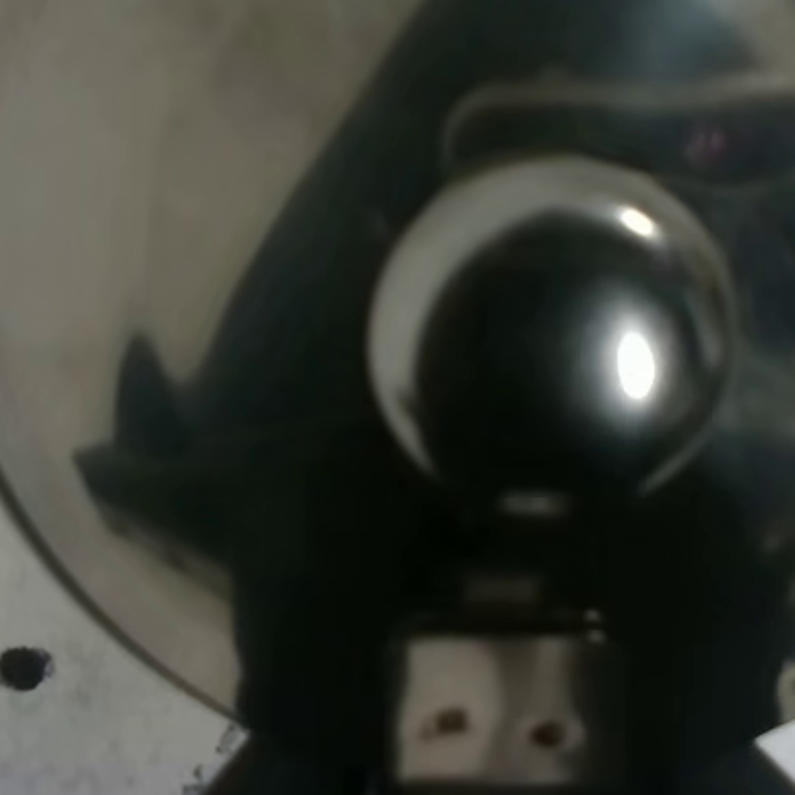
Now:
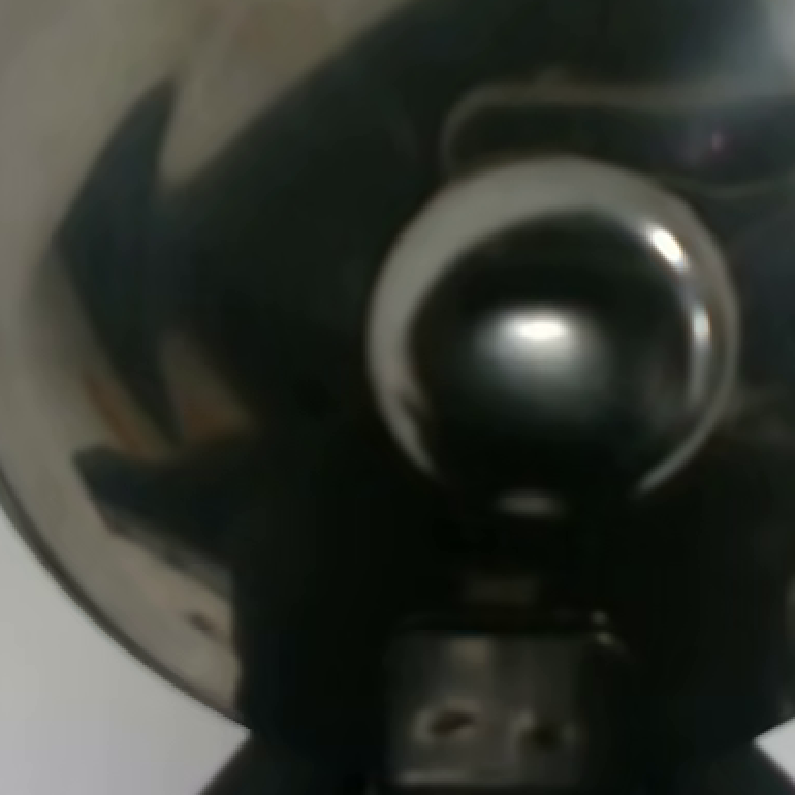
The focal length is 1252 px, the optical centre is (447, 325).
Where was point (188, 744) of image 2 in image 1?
out of view
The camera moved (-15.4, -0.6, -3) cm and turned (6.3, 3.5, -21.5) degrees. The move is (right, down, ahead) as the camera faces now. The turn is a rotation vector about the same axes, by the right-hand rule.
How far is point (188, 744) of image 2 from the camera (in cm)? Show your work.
In image 1: out of view, so can't triangulate
Estimated depth ≈ 24.7 cm
